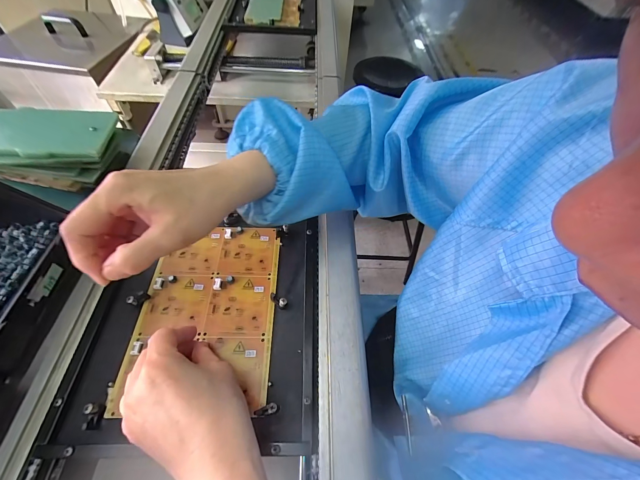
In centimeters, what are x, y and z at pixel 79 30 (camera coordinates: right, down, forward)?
(-79.0, -68.9, 92.3)

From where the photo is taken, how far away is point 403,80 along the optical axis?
1296 millimetres

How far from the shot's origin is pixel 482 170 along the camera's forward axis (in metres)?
0.250

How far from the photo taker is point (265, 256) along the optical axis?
0.352 meters

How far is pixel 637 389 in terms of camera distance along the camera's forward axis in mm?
152

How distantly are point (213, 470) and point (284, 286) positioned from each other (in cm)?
18.5

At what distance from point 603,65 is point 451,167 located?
114 millimetres

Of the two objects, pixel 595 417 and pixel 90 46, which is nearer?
pixel 595 417

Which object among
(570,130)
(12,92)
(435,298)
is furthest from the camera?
(12,92)

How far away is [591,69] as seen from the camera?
0.625ft

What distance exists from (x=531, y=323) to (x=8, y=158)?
23.06 inches

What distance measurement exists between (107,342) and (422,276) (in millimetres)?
328

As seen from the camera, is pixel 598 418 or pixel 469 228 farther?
pixel 469 228

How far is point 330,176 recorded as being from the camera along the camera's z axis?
0.863ft

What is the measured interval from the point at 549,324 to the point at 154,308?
35.9 cm

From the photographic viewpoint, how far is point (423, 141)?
28.4 cm

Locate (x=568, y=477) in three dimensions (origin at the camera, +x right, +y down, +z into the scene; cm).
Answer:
(12.9, 12.4, 14.6)

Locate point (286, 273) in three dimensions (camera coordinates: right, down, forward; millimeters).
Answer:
(-41, 41, 343)

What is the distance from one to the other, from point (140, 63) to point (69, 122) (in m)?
0.498

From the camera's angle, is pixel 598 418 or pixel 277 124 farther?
pixel 277 124

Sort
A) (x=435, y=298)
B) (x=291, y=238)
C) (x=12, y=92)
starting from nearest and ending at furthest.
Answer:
(x=435, y=298), (x=291, y=238), (x=12, y=92)

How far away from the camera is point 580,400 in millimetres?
172

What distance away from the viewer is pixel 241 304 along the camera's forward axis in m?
0.316
